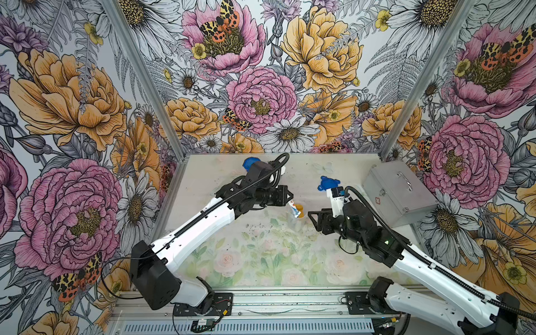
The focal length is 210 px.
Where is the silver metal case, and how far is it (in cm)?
(395, 184), 93.5 cm
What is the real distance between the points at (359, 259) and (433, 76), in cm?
82.1
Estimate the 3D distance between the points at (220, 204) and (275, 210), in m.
0.542
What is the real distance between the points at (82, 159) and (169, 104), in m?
0.502
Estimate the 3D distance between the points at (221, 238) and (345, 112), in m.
0.841
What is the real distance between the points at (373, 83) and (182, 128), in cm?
96.6
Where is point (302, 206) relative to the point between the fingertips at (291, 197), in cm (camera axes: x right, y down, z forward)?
5.4, 5.0, 12.6
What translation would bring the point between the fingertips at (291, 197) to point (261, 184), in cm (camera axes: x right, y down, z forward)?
-9.7, -5.5, -15.9
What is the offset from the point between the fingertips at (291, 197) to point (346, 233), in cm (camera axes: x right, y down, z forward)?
14.5, 8.7, -14.3
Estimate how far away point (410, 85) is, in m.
0.961
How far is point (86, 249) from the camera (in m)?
0.638
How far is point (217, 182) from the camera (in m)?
1.110
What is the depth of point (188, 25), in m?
0.787
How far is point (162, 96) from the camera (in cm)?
99.3
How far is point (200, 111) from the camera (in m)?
1.064
